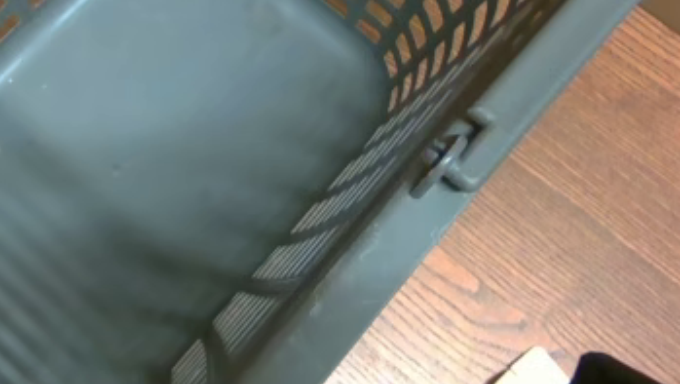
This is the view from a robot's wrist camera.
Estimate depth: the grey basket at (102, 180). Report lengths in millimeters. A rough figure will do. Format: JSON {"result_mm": 414}
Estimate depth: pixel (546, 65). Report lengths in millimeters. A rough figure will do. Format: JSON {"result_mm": 158}
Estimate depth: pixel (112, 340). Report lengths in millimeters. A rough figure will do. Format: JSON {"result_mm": 396}
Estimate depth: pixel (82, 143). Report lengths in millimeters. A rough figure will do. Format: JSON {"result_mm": 416}
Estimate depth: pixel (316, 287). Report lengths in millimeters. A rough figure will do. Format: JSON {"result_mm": 144}
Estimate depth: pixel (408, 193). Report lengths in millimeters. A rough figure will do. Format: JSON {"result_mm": 149}
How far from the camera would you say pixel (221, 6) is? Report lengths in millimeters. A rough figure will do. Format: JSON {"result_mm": 452}
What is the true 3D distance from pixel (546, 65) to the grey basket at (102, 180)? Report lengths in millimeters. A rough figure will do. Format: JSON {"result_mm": 332}
